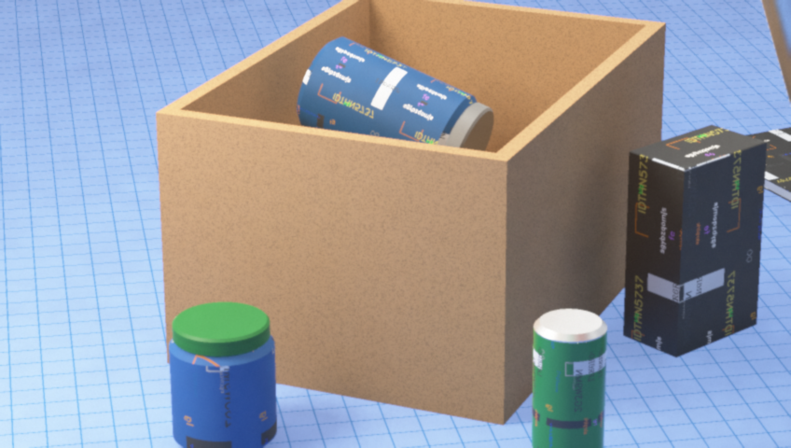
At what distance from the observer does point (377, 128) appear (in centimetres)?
193.4

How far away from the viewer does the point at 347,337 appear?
1.83 m

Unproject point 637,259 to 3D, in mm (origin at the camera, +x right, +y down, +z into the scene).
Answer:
(203, 30, 1917)

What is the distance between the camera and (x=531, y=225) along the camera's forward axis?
70.42 inches

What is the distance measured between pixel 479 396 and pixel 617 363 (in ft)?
0.53

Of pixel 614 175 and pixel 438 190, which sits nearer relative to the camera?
pixel 438 190

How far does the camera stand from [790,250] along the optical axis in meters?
2.13

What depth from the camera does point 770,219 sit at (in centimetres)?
220.8

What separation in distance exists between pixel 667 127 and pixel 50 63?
2.433 feet

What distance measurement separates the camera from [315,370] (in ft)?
6.07

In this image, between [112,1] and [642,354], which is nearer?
[642,354]

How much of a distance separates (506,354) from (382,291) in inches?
4.30

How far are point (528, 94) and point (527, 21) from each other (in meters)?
0.07

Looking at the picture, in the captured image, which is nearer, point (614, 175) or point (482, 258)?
point (482, 258)

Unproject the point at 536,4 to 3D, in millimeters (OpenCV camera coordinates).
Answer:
(180, -280, 2922)

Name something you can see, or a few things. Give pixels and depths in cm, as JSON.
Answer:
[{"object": "jar", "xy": [223, 377], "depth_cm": 171.4}]

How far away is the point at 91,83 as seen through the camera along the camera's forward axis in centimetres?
262.3

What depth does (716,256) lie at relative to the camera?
1910mm
